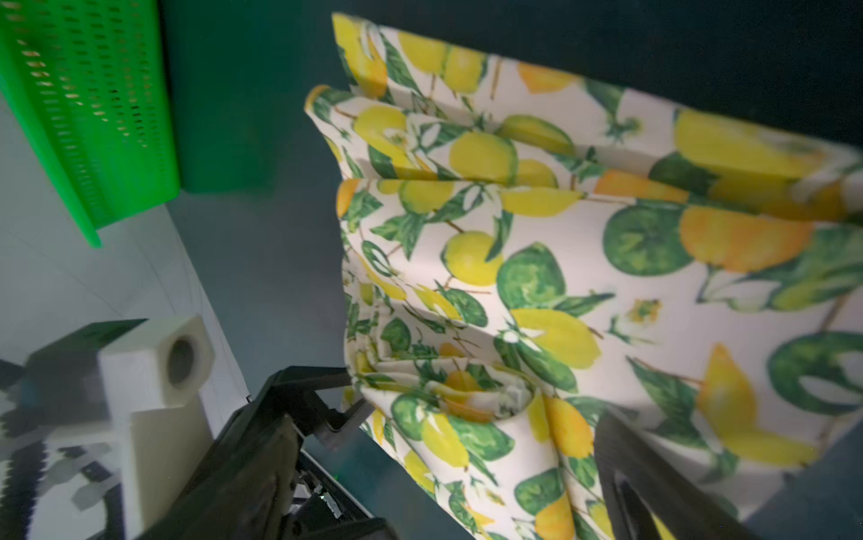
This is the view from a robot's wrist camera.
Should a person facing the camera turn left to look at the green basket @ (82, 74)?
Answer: No.
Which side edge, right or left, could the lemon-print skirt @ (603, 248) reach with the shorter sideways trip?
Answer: Right.
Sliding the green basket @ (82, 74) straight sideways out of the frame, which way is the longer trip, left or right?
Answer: Right.
